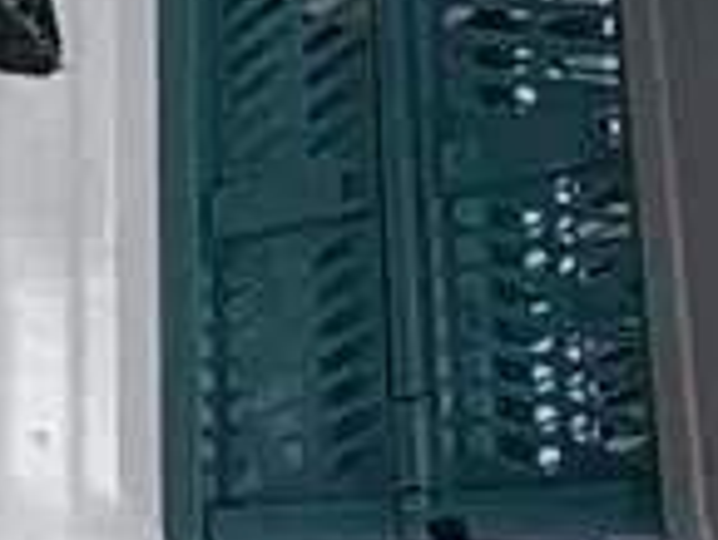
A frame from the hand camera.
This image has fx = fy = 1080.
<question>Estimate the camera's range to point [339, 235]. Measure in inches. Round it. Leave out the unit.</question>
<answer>15</answer>
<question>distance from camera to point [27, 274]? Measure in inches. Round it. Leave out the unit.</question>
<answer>15</answer>
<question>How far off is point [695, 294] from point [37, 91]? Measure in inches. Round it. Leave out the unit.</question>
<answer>9</answer>
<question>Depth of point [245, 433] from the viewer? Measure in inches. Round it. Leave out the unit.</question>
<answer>16</answer>
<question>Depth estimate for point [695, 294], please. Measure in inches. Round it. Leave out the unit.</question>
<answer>12</answer>
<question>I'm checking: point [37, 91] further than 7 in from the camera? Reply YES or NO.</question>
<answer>YES.</answer>
